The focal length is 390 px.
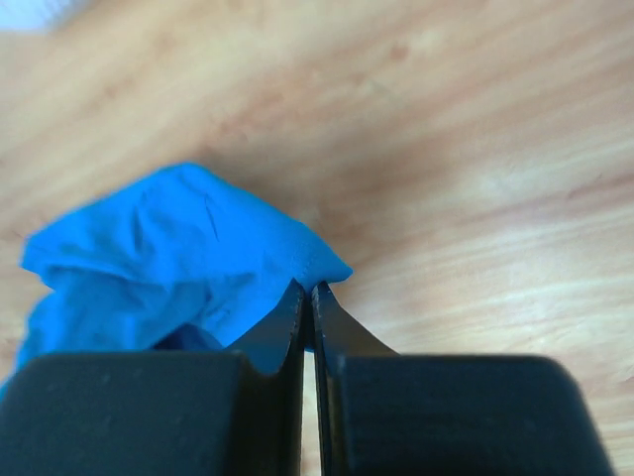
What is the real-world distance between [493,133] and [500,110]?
13 millimetres

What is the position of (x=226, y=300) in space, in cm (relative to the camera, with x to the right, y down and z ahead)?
(-5.6, 4.2, 25.0)

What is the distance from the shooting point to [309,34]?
0.246 meters

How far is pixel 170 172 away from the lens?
0.797 feet

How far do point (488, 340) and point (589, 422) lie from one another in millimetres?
219

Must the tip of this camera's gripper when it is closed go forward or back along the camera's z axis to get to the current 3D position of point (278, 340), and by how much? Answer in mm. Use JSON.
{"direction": "back", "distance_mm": 63}

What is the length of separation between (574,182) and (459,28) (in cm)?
10.8

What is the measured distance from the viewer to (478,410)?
0.099 feet

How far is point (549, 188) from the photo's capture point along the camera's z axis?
210mm

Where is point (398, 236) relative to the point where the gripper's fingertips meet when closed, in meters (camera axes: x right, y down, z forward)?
(0.055, -0.020, 0.091)

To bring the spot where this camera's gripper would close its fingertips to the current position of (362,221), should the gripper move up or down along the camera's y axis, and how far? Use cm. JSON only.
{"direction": "up", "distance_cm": 3.0}

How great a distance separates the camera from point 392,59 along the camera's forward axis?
231mm

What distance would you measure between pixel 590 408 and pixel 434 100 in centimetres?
19.6

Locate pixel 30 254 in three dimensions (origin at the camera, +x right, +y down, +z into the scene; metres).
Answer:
(-0.205, 0.013, 0.275)

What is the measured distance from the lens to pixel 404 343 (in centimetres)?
24.4

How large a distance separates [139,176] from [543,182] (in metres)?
0.280

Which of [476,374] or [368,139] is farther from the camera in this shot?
[368,139]

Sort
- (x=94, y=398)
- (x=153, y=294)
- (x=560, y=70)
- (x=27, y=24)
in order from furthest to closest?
1. (x=27, y=24)
2. (x=153, y=294)
3. (x=560, y=70)
4. (x=94, y=398)

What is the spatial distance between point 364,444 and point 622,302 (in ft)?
0.787

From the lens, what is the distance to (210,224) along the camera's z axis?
0.775 feet

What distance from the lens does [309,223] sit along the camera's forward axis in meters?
0.258

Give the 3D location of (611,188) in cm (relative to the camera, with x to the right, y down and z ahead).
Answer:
(15.9, -2.5, 20.1)

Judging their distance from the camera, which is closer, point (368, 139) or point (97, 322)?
point (368, 139)

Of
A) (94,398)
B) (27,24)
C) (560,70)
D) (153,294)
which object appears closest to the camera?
(94,398)

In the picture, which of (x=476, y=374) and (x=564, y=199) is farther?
(x=564, y=199)

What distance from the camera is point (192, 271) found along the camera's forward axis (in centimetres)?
24.9

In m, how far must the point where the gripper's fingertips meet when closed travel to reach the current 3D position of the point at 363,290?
0.107
